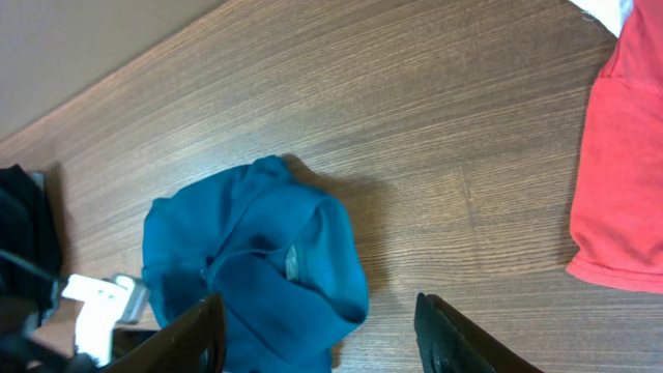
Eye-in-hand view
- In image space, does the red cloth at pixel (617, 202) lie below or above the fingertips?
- In the shot, the red cloth at pixel (617, 202) is above the fingertips.
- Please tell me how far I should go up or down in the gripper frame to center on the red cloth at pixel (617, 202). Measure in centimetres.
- The up/down offset of the red cloth at pixel (617, 202) from the tool axis, in gripper coordinates, is 4.6 cm down.
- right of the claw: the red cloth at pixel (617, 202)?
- yep
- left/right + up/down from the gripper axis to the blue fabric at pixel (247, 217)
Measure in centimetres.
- The gripper should go 8.2 cm to the left and 9.6 cm down.
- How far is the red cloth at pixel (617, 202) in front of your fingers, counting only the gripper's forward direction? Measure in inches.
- Still 6.1 in.
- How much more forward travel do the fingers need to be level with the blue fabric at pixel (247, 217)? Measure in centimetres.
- 21.8 cm or so.
